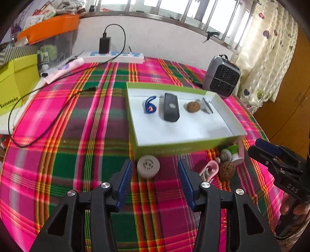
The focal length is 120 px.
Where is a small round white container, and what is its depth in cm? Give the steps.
Position in the image: (148, 167)
Opposite edges: (137, 167), (160, 167)
Size in the image = 160 - 137 = 23 px
Physical size ≈ 2.8 cm
Depth = focal length · physical size / size in the image = 120 · 2.8 / 23 = 14.6 cm
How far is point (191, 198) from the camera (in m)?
0.071
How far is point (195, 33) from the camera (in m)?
0.439
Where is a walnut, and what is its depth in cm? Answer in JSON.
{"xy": [226, 171], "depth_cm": 15.5}
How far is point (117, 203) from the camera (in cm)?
6.6
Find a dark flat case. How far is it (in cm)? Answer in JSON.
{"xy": [171, 109], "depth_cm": 20.7}
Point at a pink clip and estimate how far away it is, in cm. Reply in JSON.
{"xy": [210, 168], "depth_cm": 16.0}
